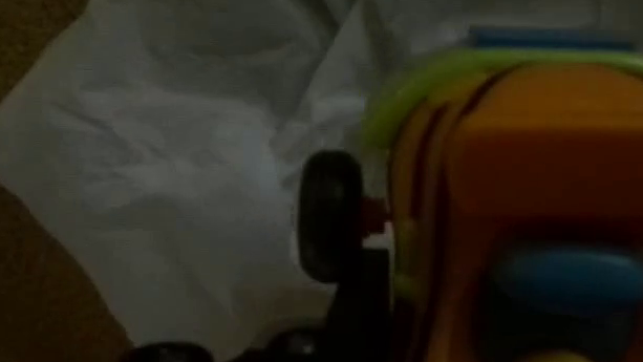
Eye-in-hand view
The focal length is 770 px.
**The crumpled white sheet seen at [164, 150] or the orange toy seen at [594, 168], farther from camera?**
The crumpled white sheet.

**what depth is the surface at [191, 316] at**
Roughly 219mm.

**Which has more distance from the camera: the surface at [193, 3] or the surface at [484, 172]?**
The surface at [193, 3].

